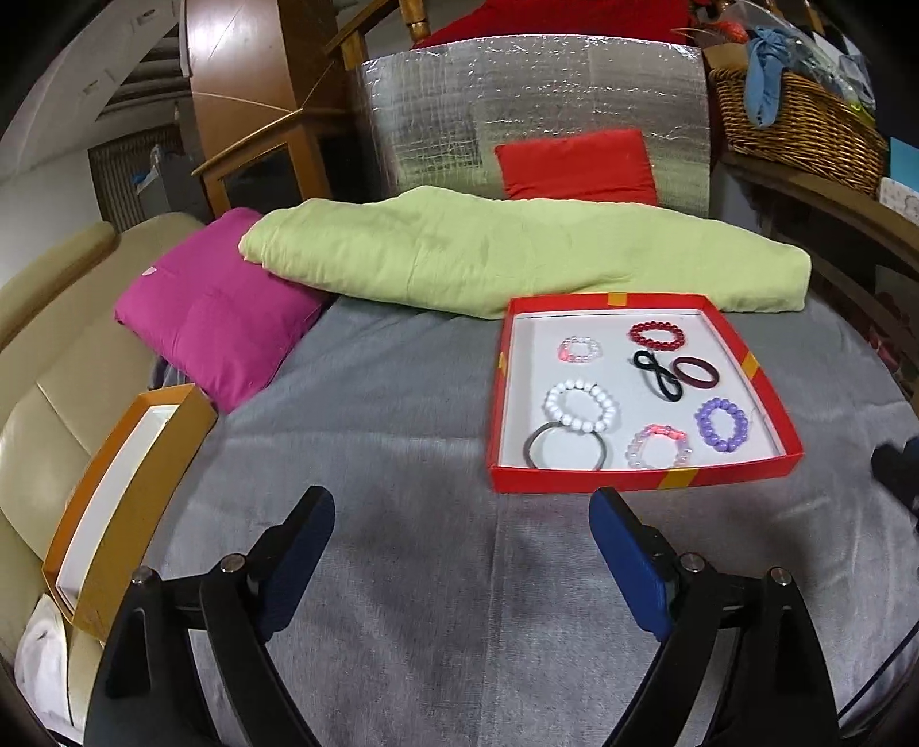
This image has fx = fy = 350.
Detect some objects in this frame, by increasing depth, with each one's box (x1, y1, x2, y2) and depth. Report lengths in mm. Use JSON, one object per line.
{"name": "purple bead bracelet", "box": [695, 398, 749, 452], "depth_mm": 255}
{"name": "white bead bracelet", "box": [543, 379, 616, 433], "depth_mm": 292}
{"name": "black hair tie", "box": [632, 350, 684, 402], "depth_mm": 297}
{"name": "dark red bracelet", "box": [628, 321, 686, 351], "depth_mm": 360}
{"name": "red shallow box", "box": [486, 293, 803, 494], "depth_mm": 389}
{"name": "magenta pillow", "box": [114, 208, 328, 413], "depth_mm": 420}

